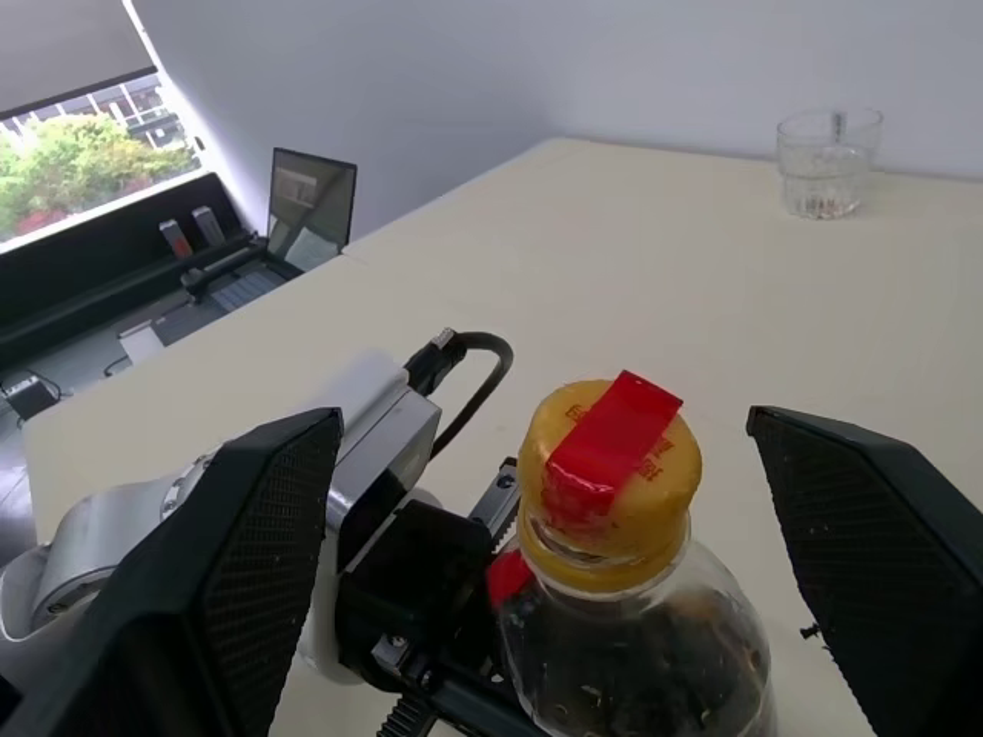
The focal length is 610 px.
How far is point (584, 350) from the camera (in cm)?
48.0
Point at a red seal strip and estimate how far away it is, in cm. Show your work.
Position in the image: (615, 432)
Opposite edges: (576, 423), (638, 472)
Apparent span = sqrt((638 - 576)^2 + (472 - 423)^2) = 79 px
Real span ≈ 1.1 cm
Distance from the camera = focal length * real span / apparent span = 610 * 1.1 / 79 = 8.5 cm
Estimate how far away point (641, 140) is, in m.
0.797
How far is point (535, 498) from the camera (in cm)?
9.1
